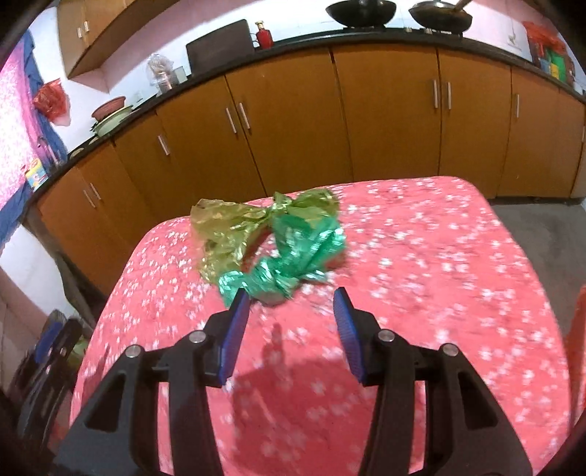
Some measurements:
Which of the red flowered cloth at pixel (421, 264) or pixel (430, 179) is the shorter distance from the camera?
red flowered cloth at pixel (421, 264)
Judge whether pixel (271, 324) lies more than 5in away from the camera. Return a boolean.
True
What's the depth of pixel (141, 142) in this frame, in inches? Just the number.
33.5
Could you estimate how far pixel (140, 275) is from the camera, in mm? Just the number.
271
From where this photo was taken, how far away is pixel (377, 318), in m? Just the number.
0.160
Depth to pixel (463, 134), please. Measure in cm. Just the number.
61.9
